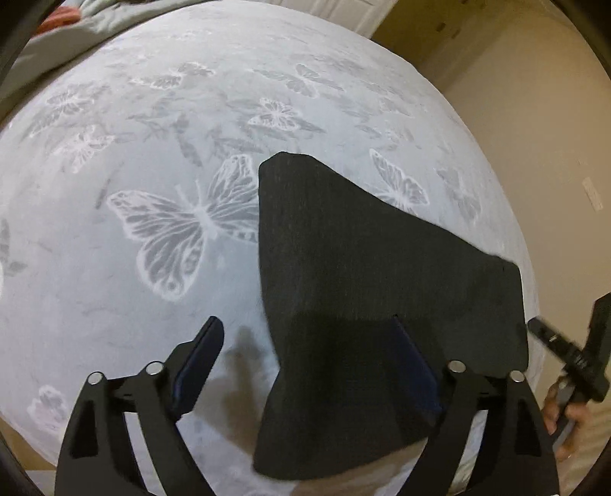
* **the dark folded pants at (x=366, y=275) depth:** 18.2 centimetres
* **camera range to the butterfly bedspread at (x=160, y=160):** 15.9 centimetres
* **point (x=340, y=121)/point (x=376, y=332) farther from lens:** point (x=340, y=121)
